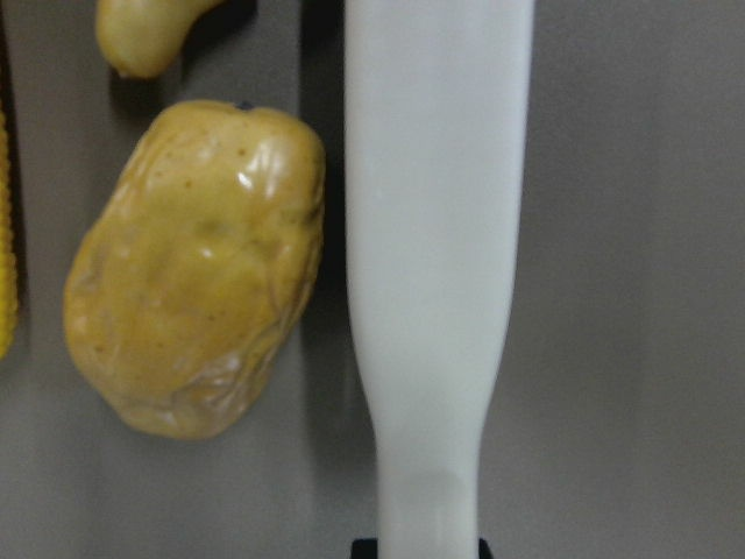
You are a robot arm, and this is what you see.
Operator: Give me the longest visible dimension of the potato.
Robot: 9cm.
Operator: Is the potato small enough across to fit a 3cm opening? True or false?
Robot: False.
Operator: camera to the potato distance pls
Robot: 12cm.
